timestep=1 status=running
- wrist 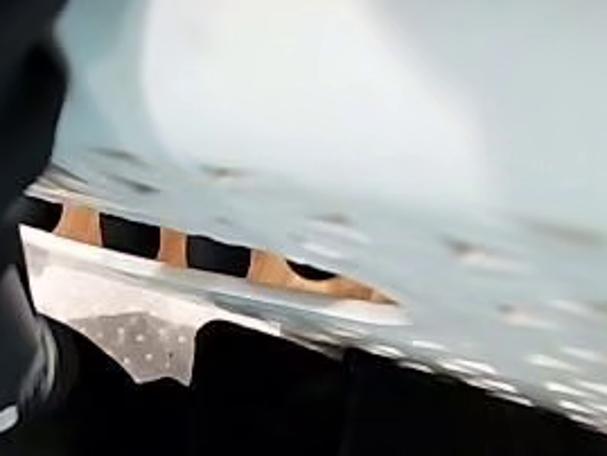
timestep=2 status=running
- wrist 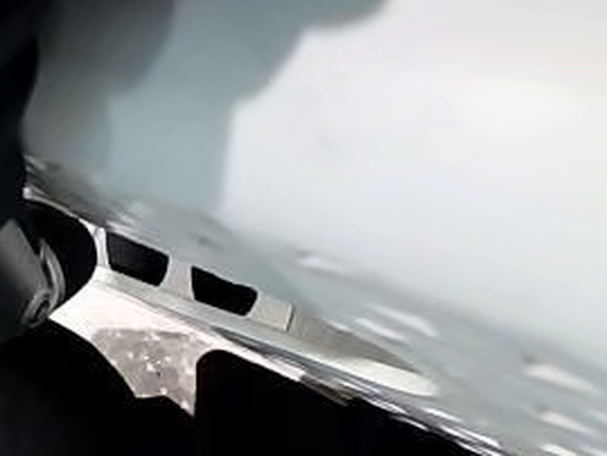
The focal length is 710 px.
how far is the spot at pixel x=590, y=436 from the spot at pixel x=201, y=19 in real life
approximately 62 millimeters

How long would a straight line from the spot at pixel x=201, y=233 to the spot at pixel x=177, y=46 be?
approximately 23 millimeters

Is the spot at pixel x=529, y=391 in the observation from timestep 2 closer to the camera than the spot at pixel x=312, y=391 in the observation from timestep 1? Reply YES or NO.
YES

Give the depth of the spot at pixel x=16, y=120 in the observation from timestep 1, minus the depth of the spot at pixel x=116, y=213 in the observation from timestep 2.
-23 millimeters

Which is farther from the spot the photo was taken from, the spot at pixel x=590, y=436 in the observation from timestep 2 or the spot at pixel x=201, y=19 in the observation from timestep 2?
the spot at pixel x=590, y=436 in the observation from timestep 2

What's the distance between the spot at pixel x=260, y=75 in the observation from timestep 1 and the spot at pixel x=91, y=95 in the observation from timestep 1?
approximately 21 millimeters

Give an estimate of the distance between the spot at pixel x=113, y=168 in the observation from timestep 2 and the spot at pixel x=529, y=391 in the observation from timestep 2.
approximately 50 millimeters

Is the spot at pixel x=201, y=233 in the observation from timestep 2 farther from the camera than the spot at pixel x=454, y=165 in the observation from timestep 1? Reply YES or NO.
YES

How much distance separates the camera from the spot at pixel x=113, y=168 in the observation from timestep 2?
approximately 74 millimeters

